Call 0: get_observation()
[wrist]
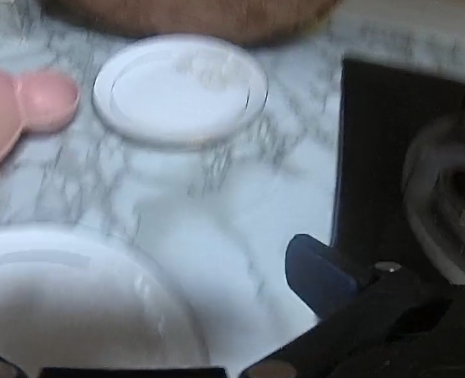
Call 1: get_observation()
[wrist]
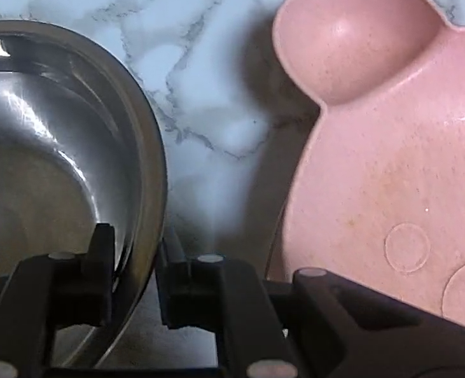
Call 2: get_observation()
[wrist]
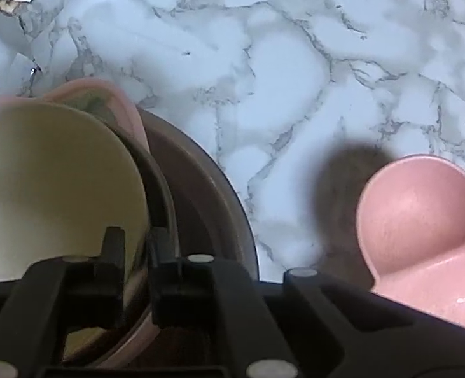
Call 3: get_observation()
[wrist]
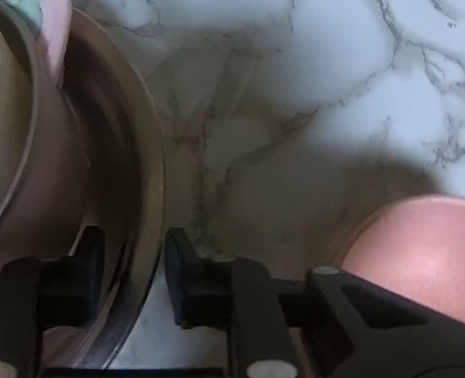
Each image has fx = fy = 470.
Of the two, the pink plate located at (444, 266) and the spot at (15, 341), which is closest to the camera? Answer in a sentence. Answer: The spot at (15, 341) sits closer.
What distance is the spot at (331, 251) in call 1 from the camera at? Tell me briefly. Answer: Somewhere near 16.7 cm.
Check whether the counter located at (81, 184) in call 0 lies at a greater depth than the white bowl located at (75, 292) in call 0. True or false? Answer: true
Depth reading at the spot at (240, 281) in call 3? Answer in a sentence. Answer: The spot at (240, 281) in call 3 sits about 9.2 cm away.
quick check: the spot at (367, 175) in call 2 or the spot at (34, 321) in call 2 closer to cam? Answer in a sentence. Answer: I'd say the spot at (34, 321) in call 2.
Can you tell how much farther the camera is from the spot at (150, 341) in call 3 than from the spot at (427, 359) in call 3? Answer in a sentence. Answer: I'd say 11.7 cm.
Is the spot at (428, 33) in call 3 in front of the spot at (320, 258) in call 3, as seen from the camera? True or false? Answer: false
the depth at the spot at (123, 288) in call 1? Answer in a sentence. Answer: I'd estimate 12.0 cm.
